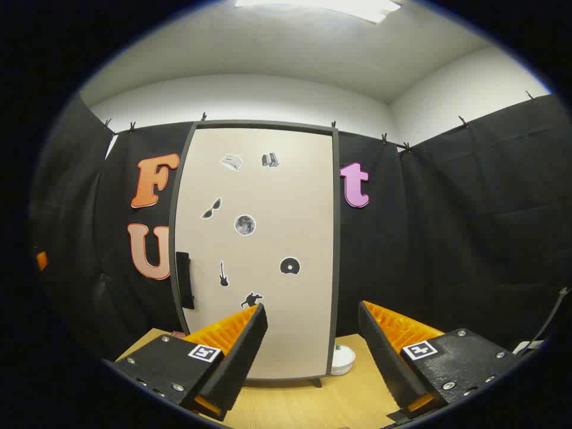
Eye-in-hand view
<question>Guess how far the cabinet at (258, 250) is from the lens. Answer in mm. Roughly is fine. Tell me briefly.</question>
<answer>About 391 mm.</answer>
<question>For the log: distance between the dark vertical handle at (184, 288) and the cabinet at (258, 250)? Answer in mm. Roughly is fine. Answer in a sentence.</question>
<answer>My estimate is 197 mm.</answer>
<question>What's nearer the camera in this picture, the dark vertical handle at (184, 288) or the point at (376, 279)? Answer in a sentence.</question>
<answer>That would be the dark vertical handle at (184, 288).</answer>
<question>Compute the depth of the point at (356, 136) in camera coordinates. Answer in mm. Roughly is fine. Answer in a sentence.</question>
<answer>I'd say 1100 mm.</answer>
